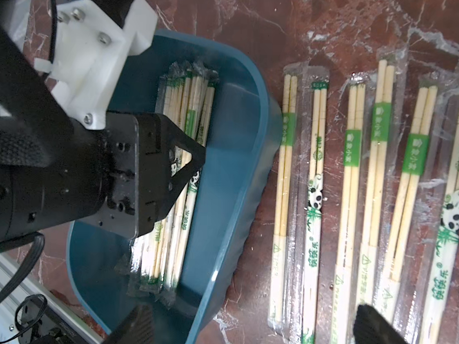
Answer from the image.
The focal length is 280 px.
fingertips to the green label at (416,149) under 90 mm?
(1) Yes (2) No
2
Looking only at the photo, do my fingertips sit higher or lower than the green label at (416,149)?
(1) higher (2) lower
2
